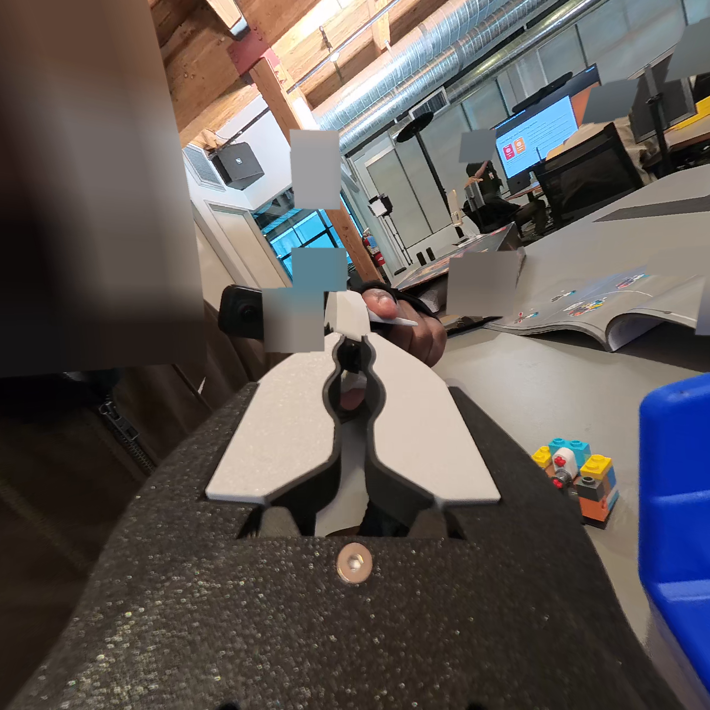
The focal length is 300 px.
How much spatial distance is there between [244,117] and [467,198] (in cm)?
303.6

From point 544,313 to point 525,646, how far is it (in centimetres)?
37.9

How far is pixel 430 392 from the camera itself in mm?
94

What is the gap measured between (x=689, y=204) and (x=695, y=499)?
599mm

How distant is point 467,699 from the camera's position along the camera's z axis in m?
0.038

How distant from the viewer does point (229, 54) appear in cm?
257.8

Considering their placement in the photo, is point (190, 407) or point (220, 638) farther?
point (190, 407)

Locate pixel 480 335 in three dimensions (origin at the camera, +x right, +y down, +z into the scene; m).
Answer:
(0.169, -0.026, 0.400)

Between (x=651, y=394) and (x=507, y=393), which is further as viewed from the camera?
(x=507, y=393)

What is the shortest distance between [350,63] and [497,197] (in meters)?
2.932

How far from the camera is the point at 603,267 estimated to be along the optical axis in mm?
387

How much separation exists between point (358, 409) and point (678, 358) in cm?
28.8

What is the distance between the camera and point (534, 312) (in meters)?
0.369

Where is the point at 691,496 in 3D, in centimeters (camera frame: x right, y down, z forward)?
(7.6, 3.2, 6.7)

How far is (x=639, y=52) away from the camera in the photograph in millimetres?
4515

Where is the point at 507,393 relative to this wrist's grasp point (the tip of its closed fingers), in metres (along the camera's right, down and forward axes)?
(0.135, 0.042, 0.118)

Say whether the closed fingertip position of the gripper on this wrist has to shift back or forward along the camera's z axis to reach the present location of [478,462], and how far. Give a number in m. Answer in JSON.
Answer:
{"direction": "back", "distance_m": 0.073}

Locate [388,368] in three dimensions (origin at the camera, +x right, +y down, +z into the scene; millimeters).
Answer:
(12, 5, 104)

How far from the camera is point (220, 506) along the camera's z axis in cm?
6.2

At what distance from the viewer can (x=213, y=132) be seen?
3.854m

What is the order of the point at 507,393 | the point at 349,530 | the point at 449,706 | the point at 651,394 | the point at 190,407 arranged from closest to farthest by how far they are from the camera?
the point at 449,706 < the point at 651,394 < the point at 349,530 < the point at 507,393 < the point at 190,407

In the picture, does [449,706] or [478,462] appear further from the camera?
[478,462]

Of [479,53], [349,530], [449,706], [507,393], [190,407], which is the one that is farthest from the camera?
[479,53]

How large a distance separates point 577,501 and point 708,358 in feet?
0.480

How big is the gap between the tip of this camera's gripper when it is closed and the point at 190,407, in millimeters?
229

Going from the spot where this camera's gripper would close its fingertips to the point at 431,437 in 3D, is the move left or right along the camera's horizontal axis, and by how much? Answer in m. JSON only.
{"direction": "right", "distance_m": 0.021}

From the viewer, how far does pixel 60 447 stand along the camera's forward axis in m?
0.191
